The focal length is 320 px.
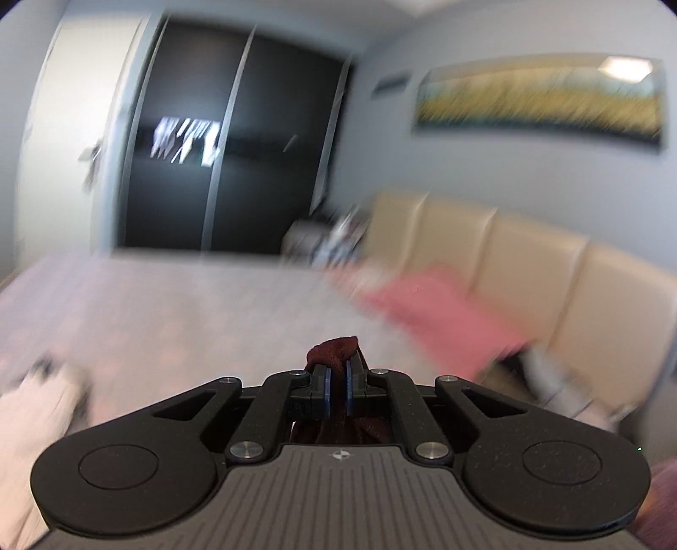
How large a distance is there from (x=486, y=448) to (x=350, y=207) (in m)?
2.444

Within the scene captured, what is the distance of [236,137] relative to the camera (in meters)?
2.215

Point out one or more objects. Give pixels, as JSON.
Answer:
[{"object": "dark maroon garment", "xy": [332, 351]}]

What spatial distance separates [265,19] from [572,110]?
7.709ft

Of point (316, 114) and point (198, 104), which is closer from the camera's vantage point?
point (198, 104)

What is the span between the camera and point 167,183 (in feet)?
6.780

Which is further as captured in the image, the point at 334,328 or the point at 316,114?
the point at 316,114

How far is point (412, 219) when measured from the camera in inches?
66.62

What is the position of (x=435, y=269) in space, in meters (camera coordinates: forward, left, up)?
(1.481, -0.459, 0.061)

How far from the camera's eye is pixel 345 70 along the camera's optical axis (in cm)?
244.0

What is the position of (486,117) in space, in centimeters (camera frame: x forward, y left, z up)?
(134.4, -75.5, 85.2)

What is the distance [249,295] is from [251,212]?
1.451 metres

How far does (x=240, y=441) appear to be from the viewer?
6.2 cm

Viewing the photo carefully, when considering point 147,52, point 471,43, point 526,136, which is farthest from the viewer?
point 147,52

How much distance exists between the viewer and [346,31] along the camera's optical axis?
6.888 feet

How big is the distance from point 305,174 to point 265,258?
801mm

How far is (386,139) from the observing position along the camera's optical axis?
2057mm

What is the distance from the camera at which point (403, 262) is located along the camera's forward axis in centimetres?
174.5
